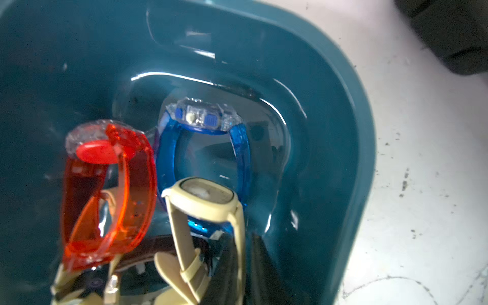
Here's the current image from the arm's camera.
Q1. how far sideways is the watch near <194, 116> from the tool tip
In inches, please. Tell me briefly.
A1. 1.0 inches to the left, approximately.

Q2. Let me know the depth of the watch near <194, 116>. In inches, please. Tell me briefly.
A2. About 3.4 inches from the camera.

